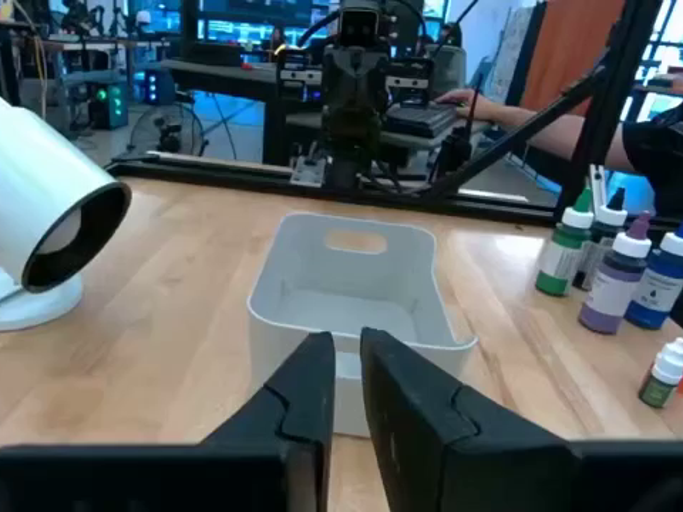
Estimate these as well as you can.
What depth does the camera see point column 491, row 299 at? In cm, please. 50.6 centimeters
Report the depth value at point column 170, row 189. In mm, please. 697 millimeters
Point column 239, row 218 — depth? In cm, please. 62.3 centimeters
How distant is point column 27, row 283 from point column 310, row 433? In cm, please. 33.5 centimeters
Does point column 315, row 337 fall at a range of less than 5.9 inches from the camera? yes
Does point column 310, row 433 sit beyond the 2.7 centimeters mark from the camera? yes
